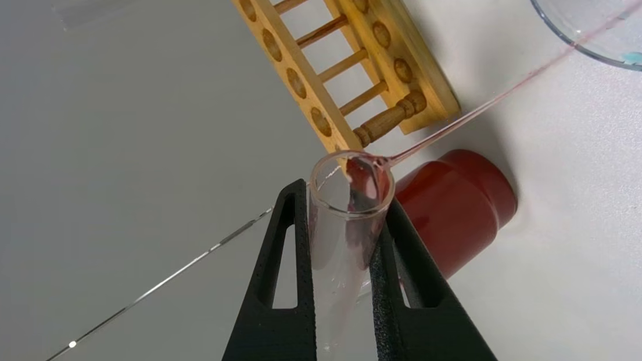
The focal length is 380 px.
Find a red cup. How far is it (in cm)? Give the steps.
Pixel: (454, 195)
Opposite edges: (433, 161), (486, 246)
Apparent size = sqrt((486 - 433)^2 + (246 - 161)^2) = 100 px
Physical size: about 7.1 cm
Distance from the camera = focal length * physical size / apparent size = 380 * 7.1 / 100 = 27.0 cm
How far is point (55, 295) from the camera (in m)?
0.398
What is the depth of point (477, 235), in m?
0.256
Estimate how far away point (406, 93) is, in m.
0.279
